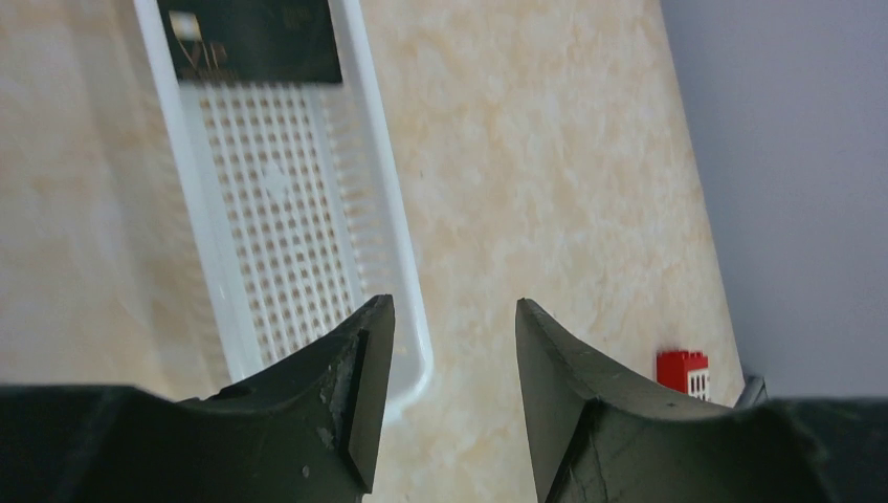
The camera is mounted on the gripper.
- If someone behind the camera can't find the dark card at (251,43), should I say check to the right or left of the red card at (684,371)?
- left
- In a re-render with exponential distance fog, which would show weaker contrast, the dark card at (251,43) or the red card at (684,371)?
- the red card
- In image pixel coordinates, with x growing rightward, does the dark card at (251,43) have a smaller x value than the red card at (684,371)?
- yes
- Towing the red card at (684,371) and the dark card at (251,43) away from the lens together, is the dark card at (251,43) the trailing one?
- yes
- If the gripper ignored the item closer to the image's bottom edge, which of the red card at (684,371) or the dark card at (251,43) would it pick?
- the dark card
